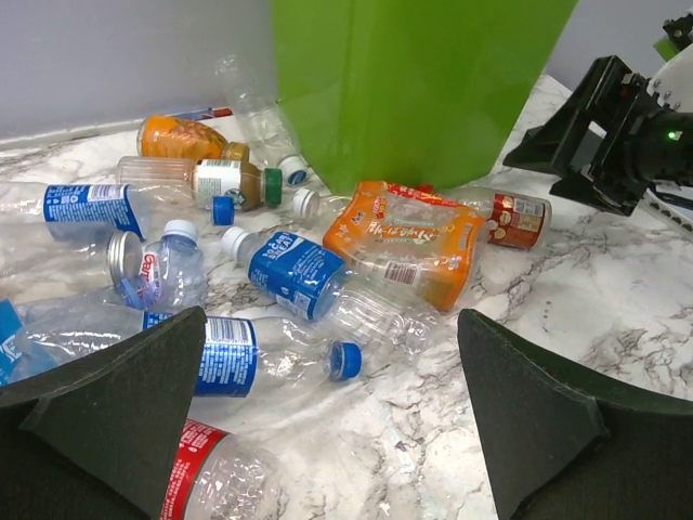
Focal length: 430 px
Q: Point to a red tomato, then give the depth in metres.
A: red tomato not found
